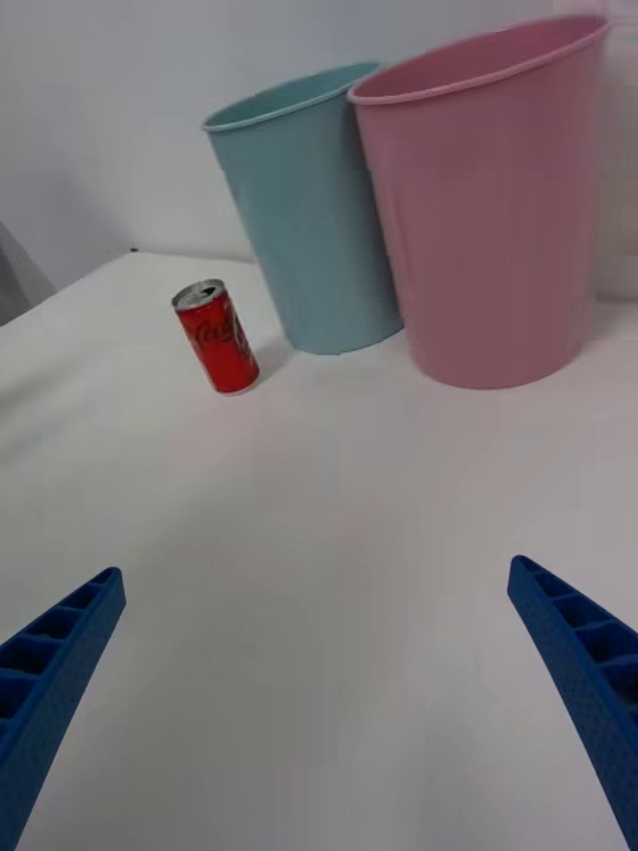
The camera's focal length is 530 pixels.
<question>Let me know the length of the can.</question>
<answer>Approximately 11.0 centimetres</answer>
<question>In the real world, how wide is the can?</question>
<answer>Approximately 4.9 centimetres</answer>
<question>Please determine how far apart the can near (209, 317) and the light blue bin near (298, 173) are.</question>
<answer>Approximately 14.2 centimetres</answer>
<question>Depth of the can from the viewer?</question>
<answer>Approximately 46.9 centimetres</answer>
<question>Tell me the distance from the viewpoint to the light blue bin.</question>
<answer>Approximately 41.5 centimetres</answer>
